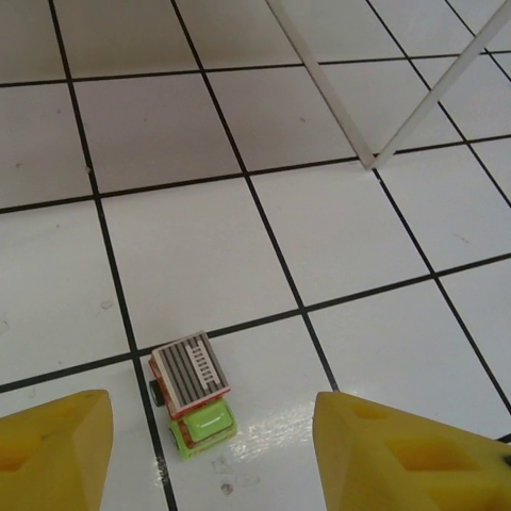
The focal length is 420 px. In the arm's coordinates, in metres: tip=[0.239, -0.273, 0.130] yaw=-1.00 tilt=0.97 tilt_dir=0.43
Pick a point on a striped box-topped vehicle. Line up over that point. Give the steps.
Striped box-topped vehicle: pixel (188, 383)
Where the gripper would land: (156, 449)
Error right in the picture ≈ 0.008 m
Error up in the picture ≈ 0.024 m
Picture right, in the arm's axes = (cos(yaw), sin(yaw)) = (cos(-1.00), sin(-1.00)) = (0.540, -0.841)
Picture up, in the arm's axes = (-sin(yaw), cos(yaw)) = (0.841, 0.540)
Move = error right × picture right + error up × picture up = 0.008 × (0.540, -0.841) + 0.024 × (0.841, 0.540) = (0.025, 0.006) m
Target = tip + move = (0.239, -0.273) + (0.025, 0.006) = (0.264, -0.267) m
Distance to move = √(0.025² + 0.006²) = 0.026 m
Already lined up (within 0.02 m)? 0.026 ≥ 0.02, so no
